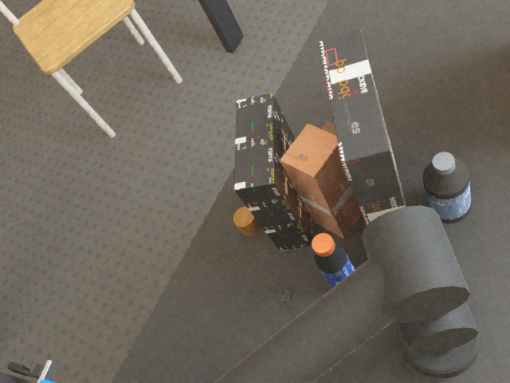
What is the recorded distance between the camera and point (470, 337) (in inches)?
27.48

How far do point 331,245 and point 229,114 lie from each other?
5.465 ft

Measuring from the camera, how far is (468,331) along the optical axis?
0.679 meters

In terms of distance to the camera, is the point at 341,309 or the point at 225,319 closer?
the point at 341,309

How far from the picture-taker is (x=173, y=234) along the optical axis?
7.266 feet

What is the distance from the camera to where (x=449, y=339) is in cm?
69.2

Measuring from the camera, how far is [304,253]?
0.975 metres

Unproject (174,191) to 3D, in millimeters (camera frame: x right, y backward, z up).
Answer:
(-318, -2314, -2)

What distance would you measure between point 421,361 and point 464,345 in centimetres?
6.1

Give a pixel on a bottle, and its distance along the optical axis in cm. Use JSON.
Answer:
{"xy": [448, 187], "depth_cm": 83.5}

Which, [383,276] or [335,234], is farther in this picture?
[335,234]

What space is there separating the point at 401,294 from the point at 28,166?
2424 millimetres

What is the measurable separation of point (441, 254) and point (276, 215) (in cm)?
34.5

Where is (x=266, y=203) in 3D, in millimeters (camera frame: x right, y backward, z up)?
(17, -855, -18)

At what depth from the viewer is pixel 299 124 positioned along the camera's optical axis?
111.1 centimetres

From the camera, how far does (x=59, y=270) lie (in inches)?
91.15

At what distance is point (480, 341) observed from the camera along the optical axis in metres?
0.796

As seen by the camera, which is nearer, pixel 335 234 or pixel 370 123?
pixel 370 123
